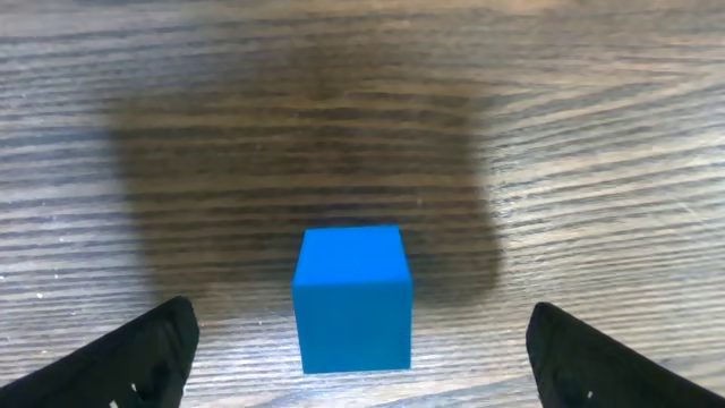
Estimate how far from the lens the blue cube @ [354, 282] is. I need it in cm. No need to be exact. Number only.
8
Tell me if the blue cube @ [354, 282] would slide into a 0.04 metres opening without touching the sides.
Yes
